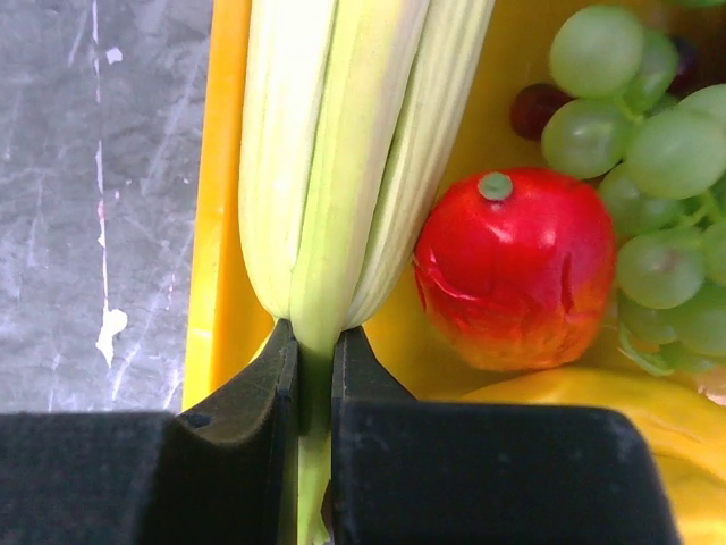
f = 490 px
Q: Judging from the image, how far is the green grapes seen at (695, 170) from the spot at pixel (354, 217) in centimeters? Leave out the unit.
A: 8.6
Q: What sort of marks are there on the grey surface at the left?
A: It is scuffed and scratched, with pale streaks and small white flecks.
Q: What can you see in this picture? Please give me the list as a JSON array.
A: ["pale green stalks", "round red fruit", "green grapes", "dark red grapes", "yellow container", "smooth yellow object", "black gripper fingers", "grey surface"]
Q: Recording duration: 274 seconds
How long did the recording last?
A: 274 seconds
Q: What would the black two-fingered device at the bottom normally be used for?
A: Gripping and picking up objects
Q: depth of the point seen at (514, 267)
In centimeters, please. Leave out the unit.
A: 11.7
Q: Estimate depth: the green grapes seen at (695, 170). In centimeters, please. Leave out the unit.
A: 12.3
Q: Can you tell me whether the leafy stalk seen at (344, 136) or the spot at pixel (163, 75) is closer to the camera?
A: leafy stalk seen at (344, 136)
